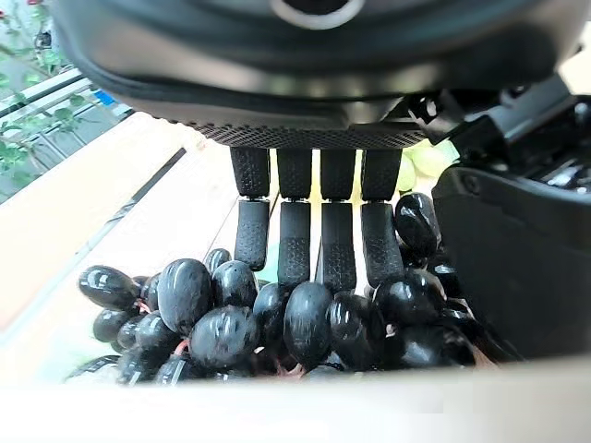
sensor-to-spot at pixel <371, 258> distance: 117 mm.
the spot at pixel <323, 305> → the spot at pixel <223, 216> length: 221 mm.
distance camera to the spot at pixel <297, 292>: 97 mm.
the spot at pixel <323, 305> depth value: 92 mm.
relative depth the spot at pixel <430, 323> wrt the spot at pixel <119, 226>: -187 mm.
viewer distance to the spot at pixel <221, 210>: 295 mm.
